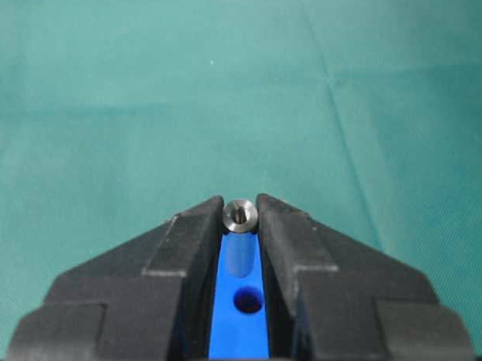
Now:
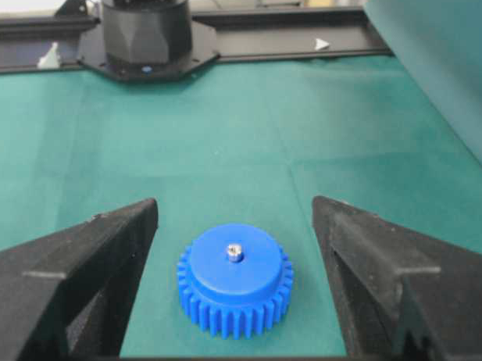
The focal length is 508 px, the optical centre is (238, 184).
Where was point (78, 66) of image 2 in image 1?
out of view
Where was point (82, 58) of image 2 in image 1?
out of view
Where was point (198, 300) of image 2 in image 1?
out of view
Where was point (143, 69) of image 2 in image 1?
out of view
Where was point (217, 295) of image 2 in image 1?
out of view
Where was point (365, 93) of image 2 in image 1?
out of view
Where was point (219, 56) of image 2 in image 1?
out of view
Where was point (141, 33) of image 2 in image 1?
out of view
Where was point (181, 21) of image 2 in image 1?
out of view
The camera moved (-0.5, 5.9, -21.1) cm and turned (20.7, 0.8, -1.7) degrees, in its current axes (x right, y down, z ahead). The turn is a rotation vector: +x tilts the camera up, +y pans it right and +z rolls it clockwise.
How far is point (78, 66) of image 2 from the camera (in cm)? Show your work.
Same point in image 1: out of view, so can't triangulate
Estimated depth: about 74.4 cm
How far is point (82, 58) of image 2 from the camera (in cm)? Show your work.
Same point in image 1: out of view, so can't triangulate
Estimated depth: about 74.8 cm
